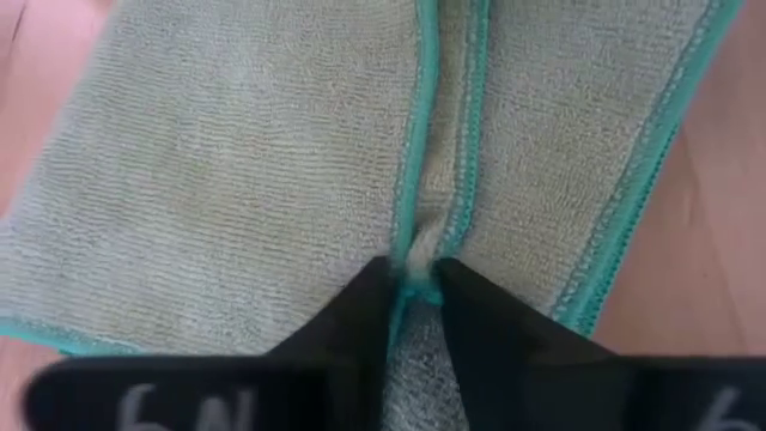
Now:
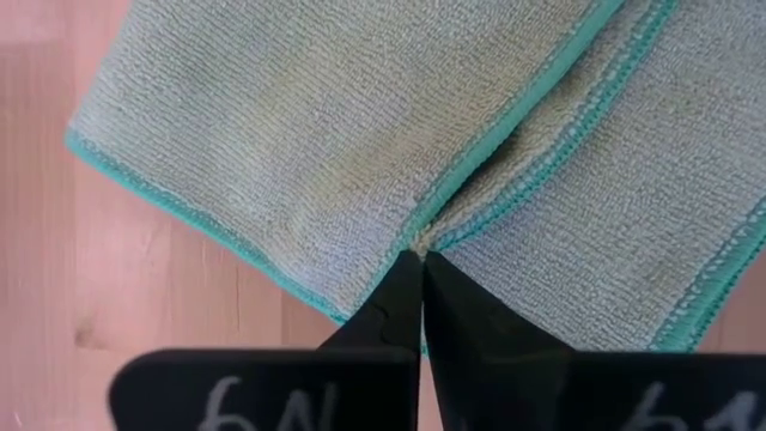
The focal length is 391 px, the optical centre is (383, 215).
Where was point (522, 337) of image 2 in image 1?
on the gripper
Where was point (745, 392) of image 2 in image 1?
on the gripper
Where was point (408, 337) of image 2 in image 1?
on the gripper
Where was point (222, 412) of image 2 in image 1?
on the gripper
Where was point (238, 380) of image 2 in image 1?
on the gripper
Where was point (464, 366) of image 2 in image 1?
on the gripper
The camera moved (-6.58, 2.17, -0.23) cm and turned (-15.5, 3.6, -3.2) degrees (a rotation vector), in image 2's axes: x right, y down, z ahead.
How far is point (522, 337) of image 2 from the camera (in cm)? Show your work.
Same point in image 1: it moves with the camera, so can't triangulate
Depth ≈ 6.4 cm
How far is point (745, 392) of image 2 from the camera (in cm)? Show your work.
Same point in image 1: it moves with the camera, so can't triangulate
Depth ≈ 3.5 cm
